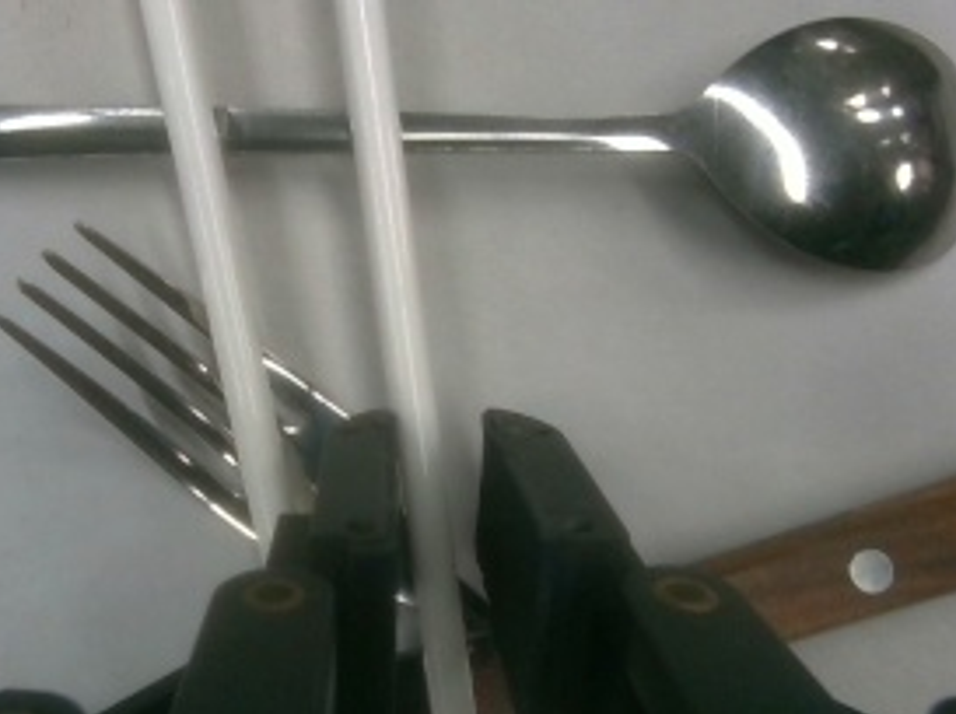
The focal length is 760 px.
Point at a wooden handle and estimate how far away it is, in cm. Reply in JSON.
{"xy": [922, 526], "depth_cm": 10.6}
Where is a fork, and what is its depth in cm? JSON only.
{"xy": [124, 362], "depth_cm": 11.8}
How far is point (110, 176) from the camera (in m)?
0.121
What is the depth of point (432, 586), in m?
0.095
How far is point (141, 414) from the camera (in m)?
0.117
